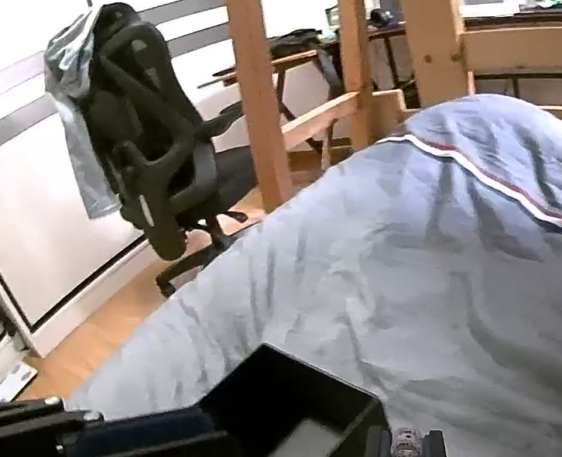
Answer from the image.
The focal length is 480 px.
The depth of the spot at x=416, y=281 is 41.5 cm.
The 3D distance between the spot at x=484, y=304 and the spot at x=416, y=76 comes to 58.8 cm.
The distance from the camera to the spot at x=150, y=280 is 211.1 cm.
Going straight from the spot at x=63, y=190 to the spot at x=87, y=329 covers 61.2 cm.
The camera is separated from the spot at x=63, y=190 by 200.7 cm.
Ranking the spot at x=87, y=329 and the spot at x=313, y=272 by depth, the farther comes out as the spot at x=87, y=329.
